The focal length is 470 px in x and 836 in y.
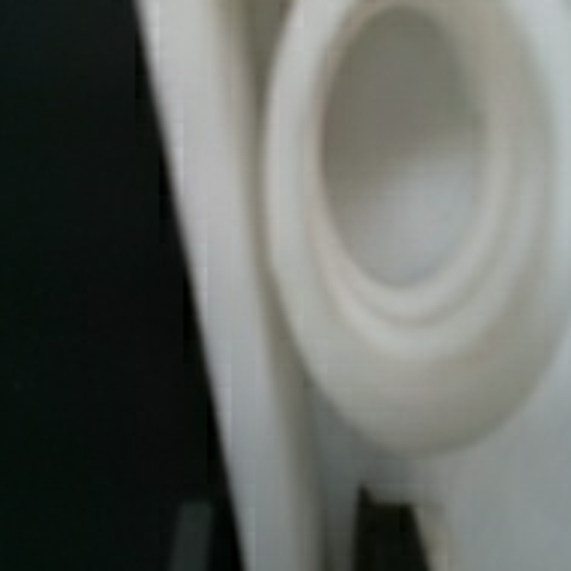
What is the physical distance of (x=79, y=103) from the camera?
3.46 inches

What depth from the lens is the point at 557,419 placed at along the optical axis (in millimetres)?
88

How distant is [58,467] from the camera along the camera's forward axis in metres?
0.100

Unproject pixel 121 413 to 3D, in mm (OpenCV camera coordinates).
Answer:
(-33, 15, 97)

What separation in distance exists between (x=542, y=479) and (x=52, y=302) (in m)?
0.096

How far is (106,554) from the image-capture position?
0.336 feet

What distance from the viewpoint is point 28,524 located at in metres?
0.103

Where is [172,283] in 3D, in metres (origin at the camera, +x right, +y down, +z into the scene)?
(-0.022, 0.000, 0.092)

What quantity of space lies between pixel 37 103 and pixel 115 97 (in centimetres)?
1.5

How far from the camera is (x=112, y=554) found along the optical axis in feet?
0.335

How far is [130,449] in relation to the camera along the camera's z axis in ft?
0.322

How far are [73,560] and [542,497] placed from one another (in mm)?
96

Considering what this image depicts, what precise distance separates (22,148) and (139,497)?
45 mm

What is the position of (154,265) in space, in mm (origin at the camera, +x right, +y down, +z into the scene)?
(-25, -2, 92)

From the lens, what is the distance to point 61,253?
0.093 m

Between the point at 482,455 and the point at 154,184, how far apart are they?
0.223 ft

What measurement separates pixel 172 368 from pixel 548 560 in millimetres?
76

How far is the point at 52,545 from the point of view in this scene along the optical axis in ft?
0.339
